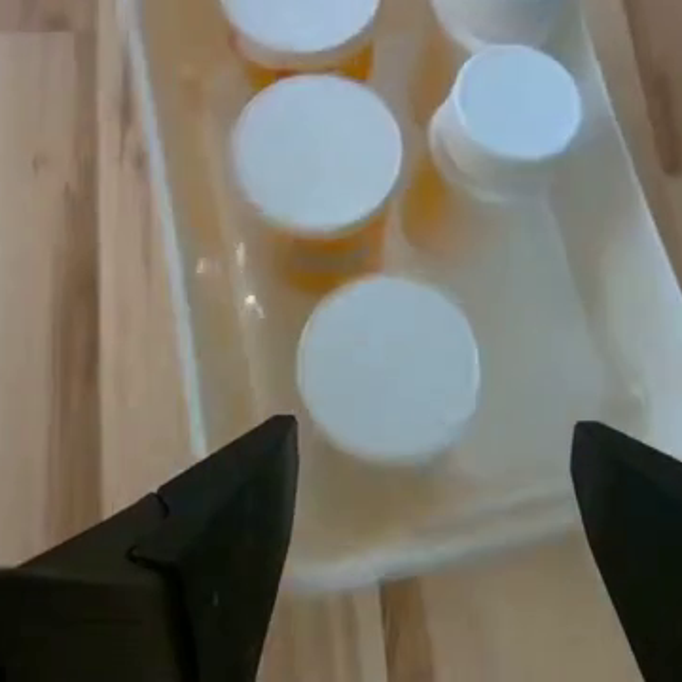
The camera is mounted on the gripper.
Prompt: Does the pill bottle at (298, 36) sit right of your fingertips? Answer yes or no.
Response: No

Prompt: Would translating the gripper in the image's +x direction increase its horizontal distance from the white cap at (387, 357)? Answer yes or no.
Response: Yes

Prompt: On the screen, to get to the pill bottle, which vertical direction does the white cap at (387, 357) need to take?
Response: up

